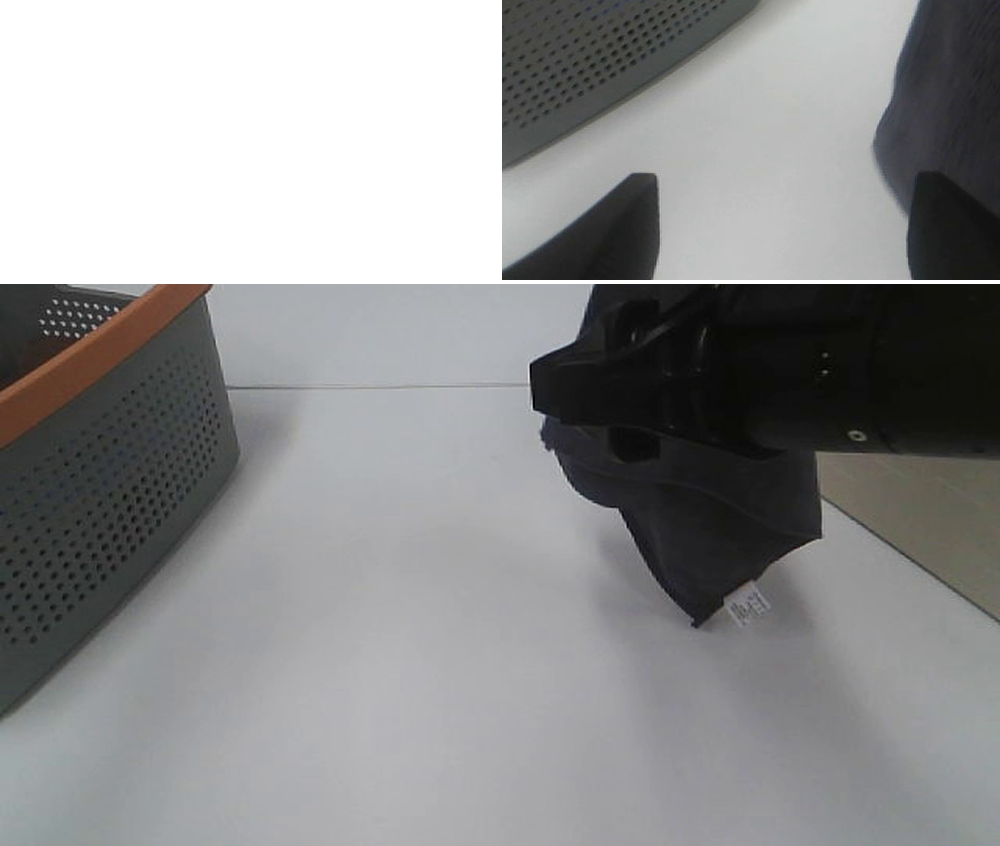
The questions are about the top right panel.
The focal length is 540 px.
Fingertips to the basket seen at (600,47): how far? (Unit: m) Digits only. 0.359
